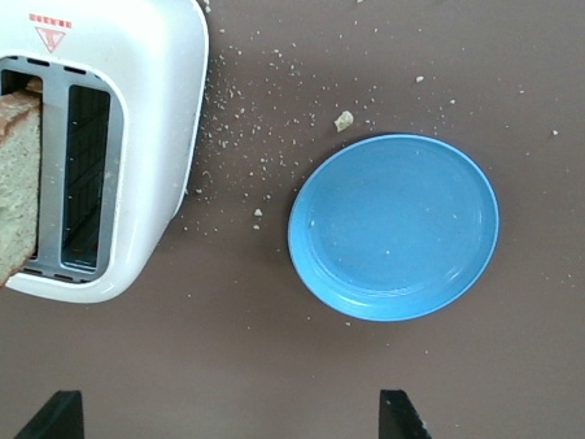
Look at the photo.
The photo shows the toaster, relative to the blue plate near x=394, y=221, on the left.
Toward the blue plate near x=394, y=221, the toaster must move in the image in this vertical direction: down.
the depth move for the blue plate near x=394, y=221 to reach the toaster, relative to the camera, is closer
